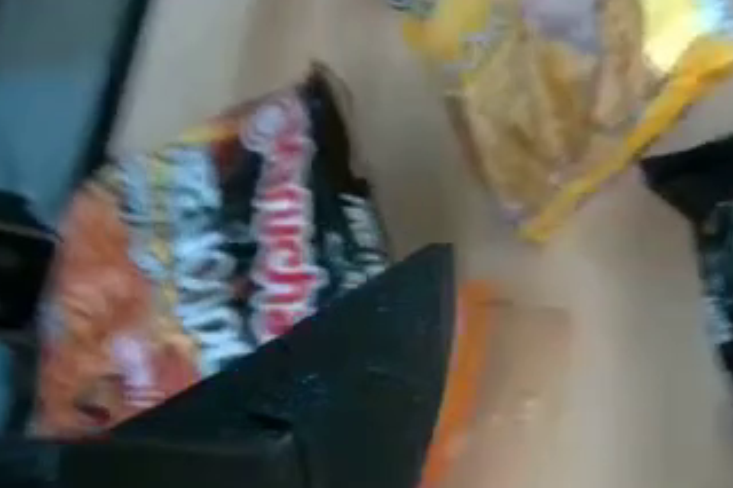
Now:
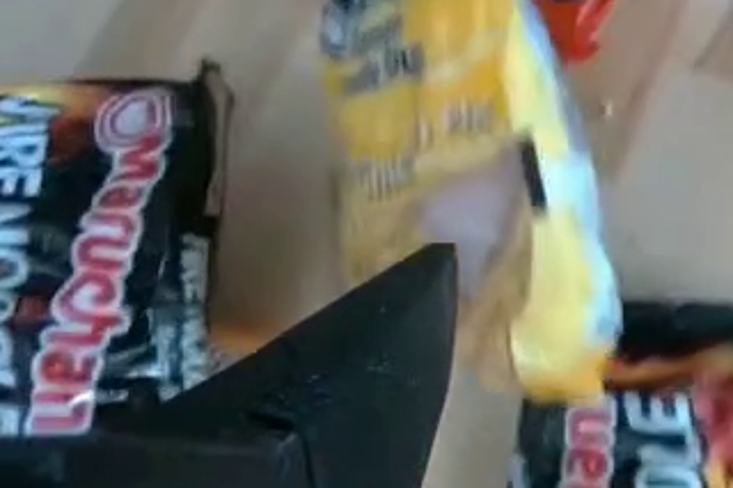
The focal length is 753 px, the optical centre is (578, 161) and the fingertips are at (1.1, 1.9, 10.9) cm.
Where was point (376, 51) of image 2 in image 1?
out of view
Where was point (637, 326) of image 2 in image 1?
out of view
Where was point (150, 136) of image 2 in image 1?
[287, 126]
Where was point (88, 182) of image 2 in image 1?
[249, 179]
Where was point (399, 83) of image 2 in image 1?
out of view
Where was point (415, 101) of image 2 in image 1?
out of view
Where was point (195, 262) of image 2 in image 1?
[361, 216]
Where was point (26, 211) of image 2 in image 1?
[209, 220]
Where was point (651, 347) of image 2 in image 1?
out of view
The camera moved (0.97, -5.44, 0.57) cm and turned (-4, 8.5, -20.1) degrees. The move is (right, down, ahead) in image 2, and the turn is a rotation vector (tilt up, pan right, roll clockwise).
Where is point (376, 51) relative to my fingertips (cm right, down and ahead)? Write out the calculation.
Match in image 1: out of view, so can't triangulate
Estimated depth: about 17.3 cm
Right of the camera = (x - centre x) * depth / focal length = (376 - 578) * 17.3 / 753 = -4.6 cm
Down from the camera = (y - centre y) * depth / focal length = (51 - 161) * 17.3 / 753 = -2.5 cm
Offset = (right, down, depth) - fingertips = (-4.6, -2.5, 17.3) - (1.1, 1.9, 10.9) = (-5.7, -4.4, 6.4) cm
Is that point where the fingertips would close? no
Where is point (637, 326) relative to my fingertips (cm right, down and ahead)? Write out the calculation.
Match in image 1: out of view, so can't triangulate
Estimated depth: about 21.8 cm
Right of the camera = (x - centre x) * depth / focal length = (637 - 578) * 21.8 / 753 = 1.7 cm
Down from the camera = (y - centre y) * depth / focal length = (326 - 161) * 21.8 / 753 = 4.8 cm
Offset = (right, down, depth) - fingertips = (1.7, 4.8, 21.8) - (1.1, 1.9, 10.9) = (0.6, 2.9, 10.9) cm
Is that point where the fingertips would close? no
